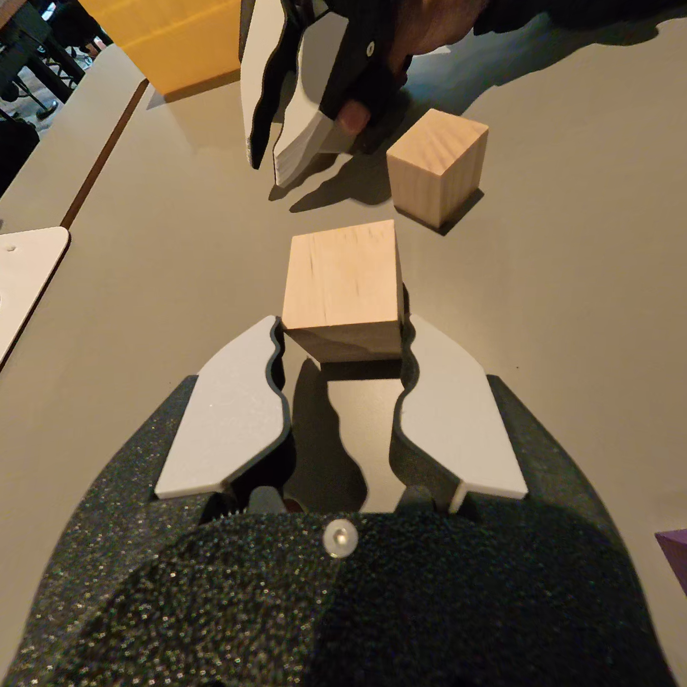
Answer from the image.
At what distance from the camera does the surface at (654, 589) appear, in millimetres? 102
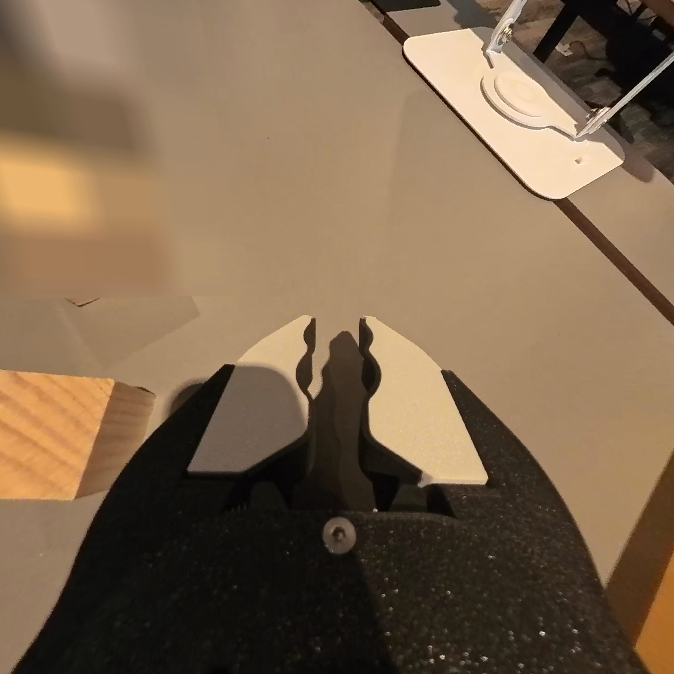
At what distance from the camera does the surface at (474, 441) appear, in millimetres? 69
